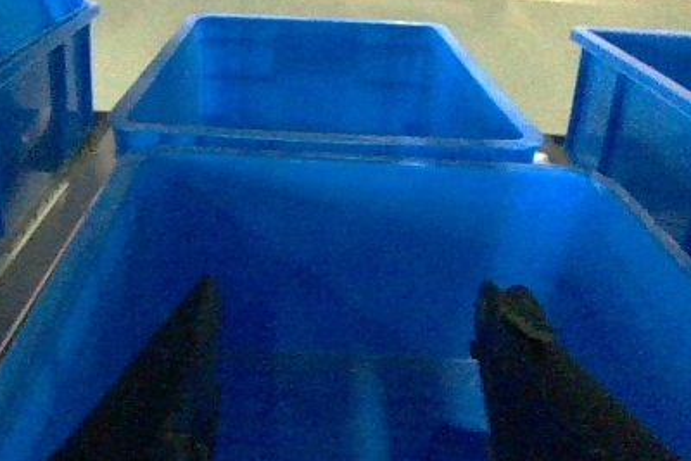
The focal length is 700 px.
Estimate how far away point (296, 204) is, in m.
0.47
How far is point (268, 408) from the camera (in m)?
0.46
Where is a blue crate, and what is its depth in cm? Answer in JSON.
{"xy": [377, 88], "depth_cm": 89.2}
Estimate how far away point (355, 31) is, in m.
0.87
